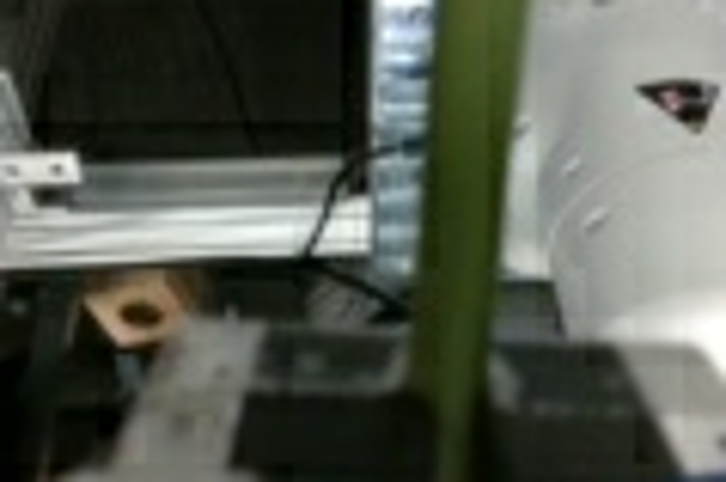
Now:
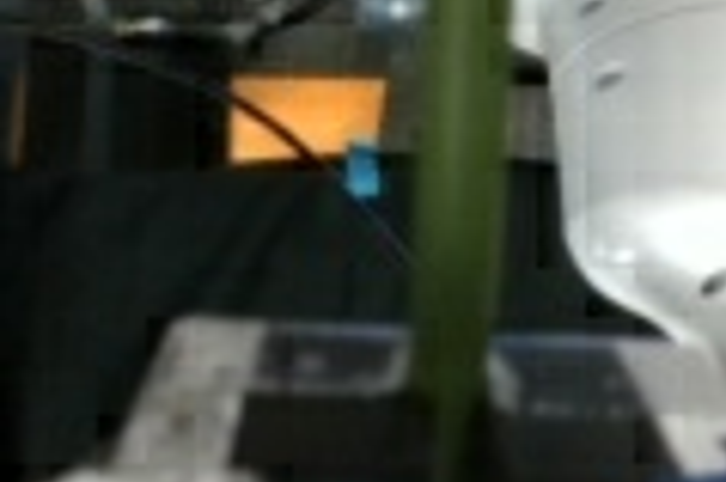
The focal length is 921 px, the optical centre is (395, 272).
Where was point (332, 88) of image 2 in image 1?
hidden
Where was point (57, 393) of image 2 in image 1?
out of view
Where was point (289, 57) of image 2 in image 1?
hidden
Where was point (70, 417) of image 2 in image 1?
out of view
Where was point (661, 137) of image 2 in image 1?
[654, 256]
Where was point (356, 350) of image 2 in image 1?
on the gripper
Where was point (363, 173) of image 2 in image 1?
out of view
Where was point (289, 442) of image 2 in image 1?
on the gripper
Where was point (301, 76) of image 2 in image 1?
hidden
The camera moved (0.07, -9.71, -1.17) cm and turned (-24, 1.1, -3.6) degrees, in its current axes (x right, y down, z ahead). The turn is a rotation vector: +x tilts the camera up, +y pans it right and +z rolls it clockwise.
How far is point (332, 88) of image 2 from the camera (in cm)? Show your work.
Same point in image 1: hidden, so can't triangulate
Depth ≈ 229.1 cm
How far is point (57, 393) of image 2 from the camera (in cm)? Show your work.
Same point in image 1: out of view, so can't triangulate
Depth ≈ 106.9 cm
